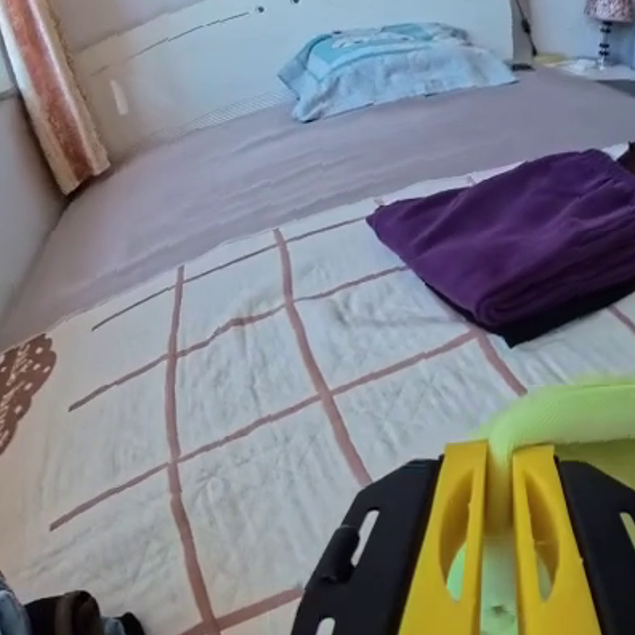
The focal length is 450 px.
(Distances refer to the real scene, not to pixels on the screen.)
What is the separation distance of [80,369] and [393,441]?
0.575 metres

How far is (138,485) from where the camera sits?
1.676 feet

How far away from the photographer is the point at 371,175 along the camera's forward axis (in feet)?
3.494

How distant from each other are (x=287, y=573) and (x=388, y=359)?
27.7 centimetres

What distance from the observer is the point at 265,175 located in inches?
49.00

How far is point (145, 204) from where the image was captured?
1.356m

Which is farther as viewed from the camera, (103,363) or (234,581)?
(103,363)

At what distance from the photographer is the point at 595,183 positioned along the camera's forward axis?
23.50 inches

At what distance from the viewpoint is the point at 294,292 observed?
2.381 ft

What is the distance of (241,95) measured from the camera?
203.1 cm

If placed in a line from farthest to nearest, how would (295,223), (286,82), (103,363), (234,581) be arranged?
1. (286,82)
2. (295,223)
3. (103,363)
4. (234,581)

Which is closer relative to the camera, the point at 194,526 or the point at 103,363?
the point at 194,526

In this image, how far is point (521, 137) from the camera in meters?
1.154

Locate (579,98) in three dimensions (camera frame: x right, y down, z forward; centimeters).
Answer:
(89.2, -90.8, 147.1)

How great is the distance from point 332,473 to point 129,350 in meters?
0.456

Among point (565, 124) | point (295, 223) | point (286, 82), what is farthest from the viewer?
point (286, 82)

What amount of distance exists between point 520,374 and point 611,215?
27.2cm

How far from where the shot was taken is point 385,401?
0.500 metres

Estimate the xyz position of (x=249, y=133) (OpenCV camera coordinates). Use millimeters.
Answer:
(-279, -671, 1671)

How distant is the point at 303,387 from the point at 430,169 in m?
0.697

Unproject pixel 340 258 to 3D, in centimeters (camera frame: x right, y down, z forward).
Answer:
(3.6, -9.7, 77.2)

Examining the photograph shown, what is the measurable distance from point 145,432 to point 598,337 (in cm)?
59.8

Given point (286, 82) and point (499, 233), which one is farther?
point (286, 82)
